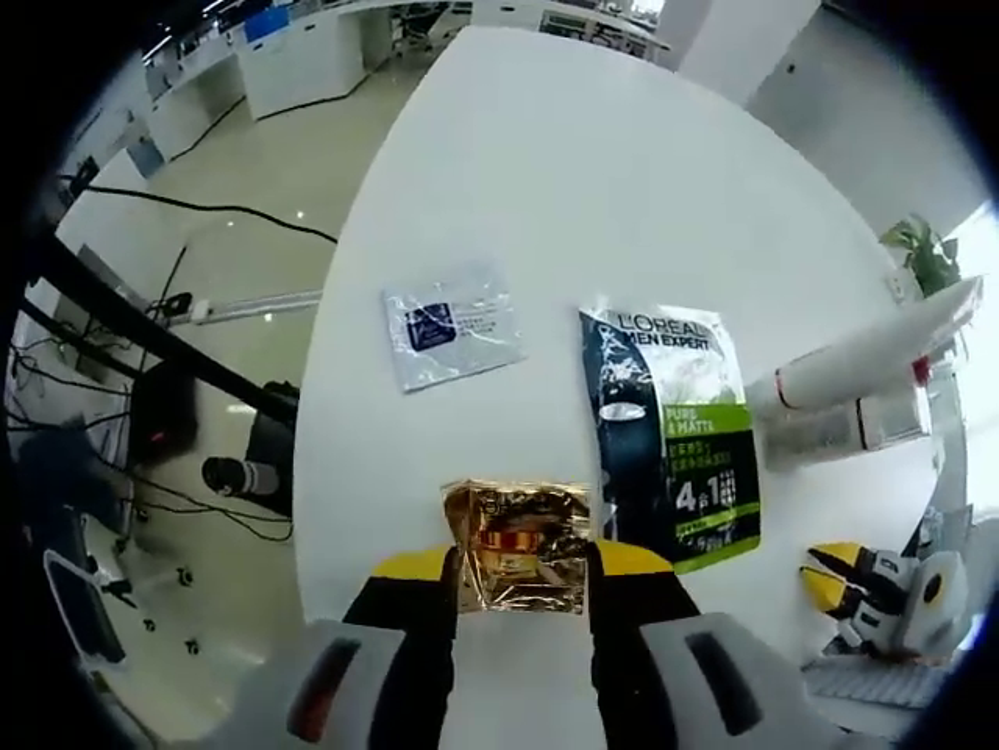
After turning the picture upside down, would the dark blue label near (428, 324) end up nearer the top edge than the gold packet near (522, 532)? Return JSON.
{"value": "no"}
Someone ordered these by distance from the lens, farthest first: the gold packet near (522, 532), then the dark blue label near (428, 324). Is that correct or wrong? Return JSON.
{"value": "wrong"}
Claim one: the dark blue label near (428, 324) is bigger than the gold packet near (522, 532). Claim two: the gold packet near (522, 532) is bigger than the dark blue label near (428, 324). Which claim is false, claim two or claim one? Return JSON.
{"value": "claim one"}
